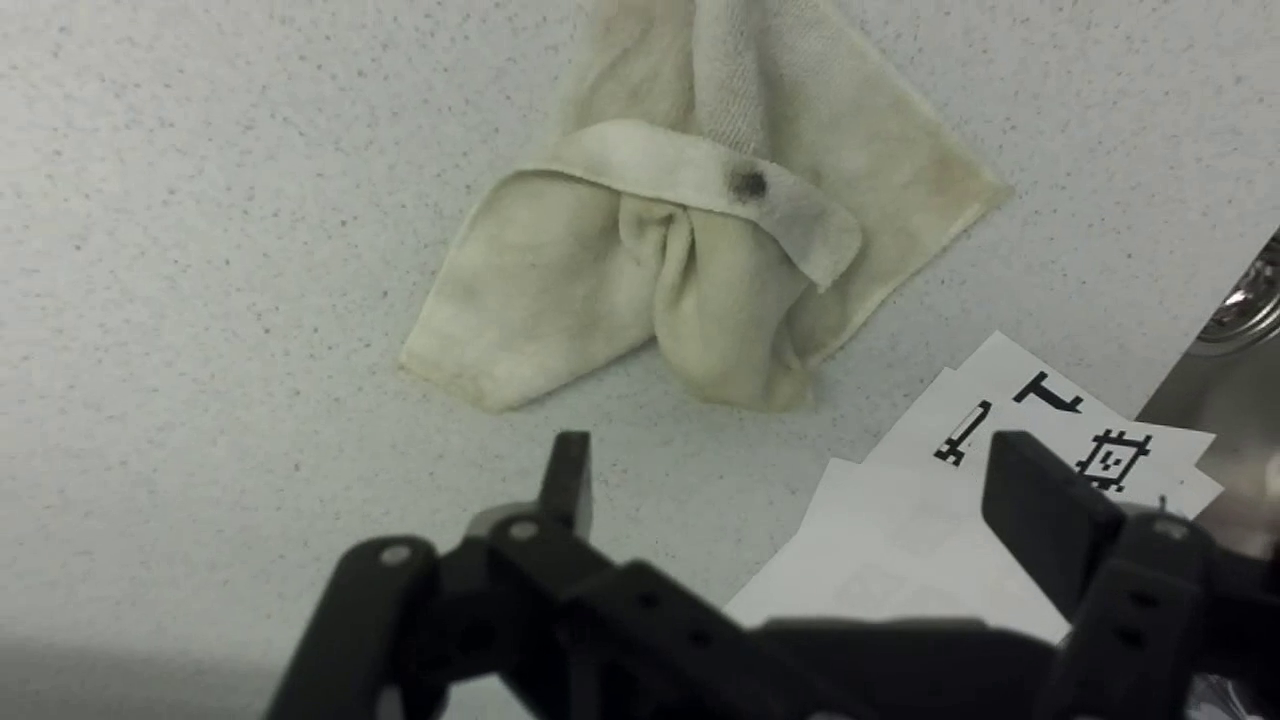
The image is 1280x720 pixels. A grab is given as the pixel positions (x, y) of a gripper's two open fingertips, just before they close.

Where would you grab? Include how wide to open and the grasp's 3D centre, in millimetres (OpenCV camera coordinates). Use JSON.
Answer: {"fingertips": [[638, 274], [833, 292]], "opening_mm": 90, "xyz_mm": [43, -35, 328]}

